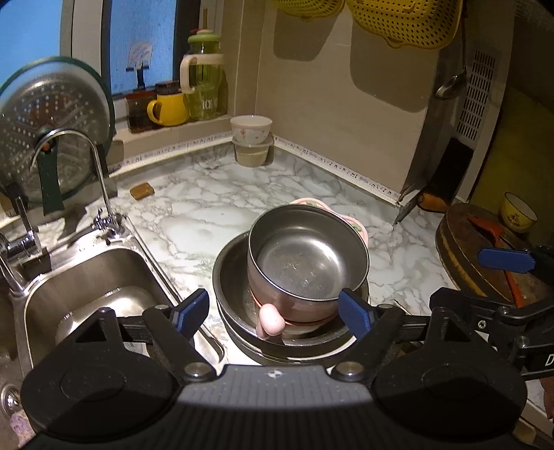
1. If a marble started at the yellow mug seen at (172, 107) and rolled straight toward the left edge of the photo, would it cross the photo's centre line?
No
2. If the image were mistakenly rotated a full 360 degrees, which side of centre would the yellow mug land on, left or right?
Left
